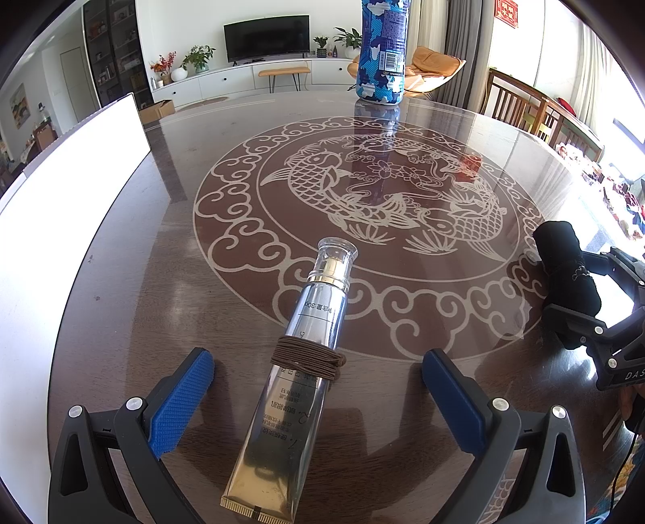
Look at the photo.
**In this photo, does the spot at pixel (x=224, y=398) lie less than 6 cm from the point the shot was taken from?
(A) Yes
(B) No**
B

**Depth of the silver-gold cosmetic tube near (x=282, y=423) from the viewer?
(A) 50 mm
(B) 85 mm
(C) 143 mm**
B

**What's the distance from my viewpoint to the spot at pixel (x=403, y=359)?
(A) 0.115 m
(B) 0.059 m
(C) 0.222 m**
A

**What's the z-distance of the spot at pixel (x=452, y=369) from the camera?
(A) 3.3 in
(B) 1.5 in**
A

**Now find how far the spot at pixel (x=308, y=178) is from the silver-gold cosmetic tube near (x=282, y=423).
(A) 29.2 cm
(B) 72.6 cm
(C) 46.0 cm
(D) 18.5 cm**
D

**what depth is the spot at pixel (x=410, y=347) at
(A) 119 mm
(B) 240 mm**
A

